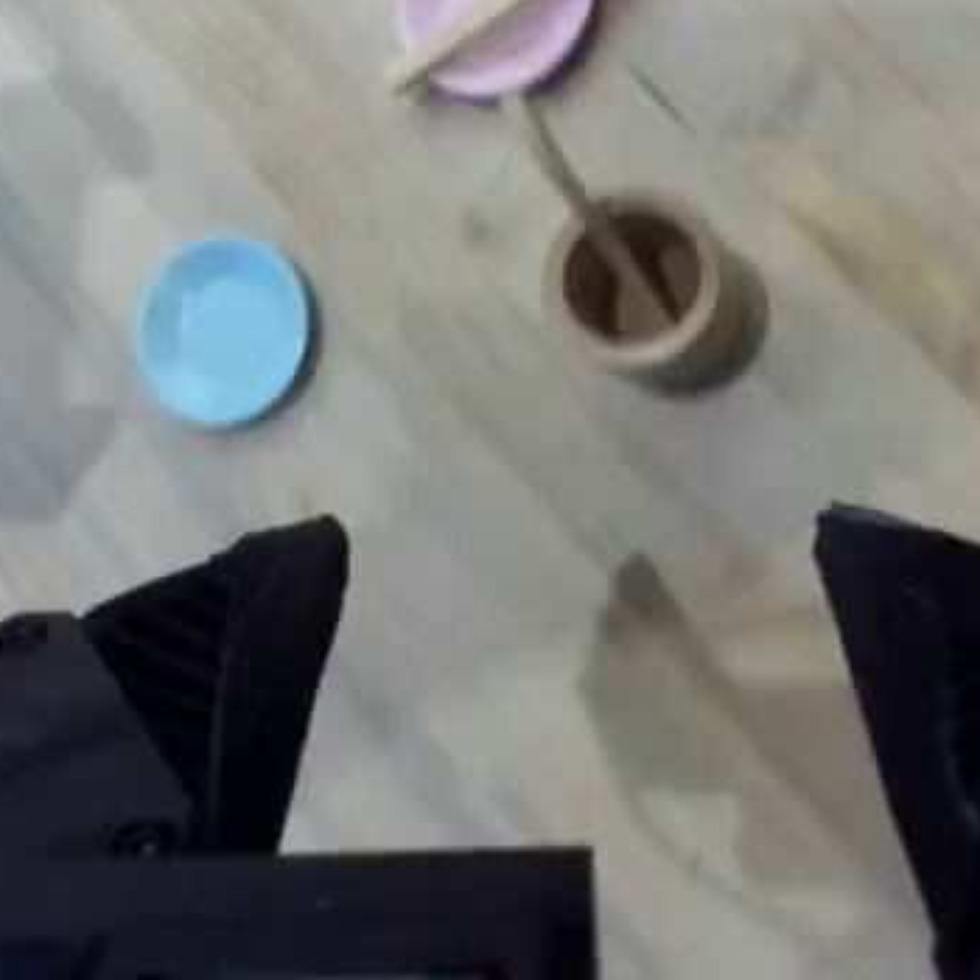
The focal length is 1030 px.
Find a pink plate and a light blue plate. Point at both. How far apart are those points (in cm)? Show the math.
Pink plate: pixel (516, 54), depth ≈ 38.4 cm
Light blue plate: pixel (222, 309), depth ≈ 41.8 cm
Gap in the image plane ≈ 15.2 cm
Depth gap = 41.8 − 38.4 = 3.4 cm
Total distance = √(gap in the image plane² + depth gap²) = √(15.2² + 3.4²) = 15.6 cm
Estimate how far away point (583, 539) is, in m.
0.380
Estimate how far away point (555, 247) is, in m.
0.325
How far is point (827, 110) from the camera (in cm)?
36.0
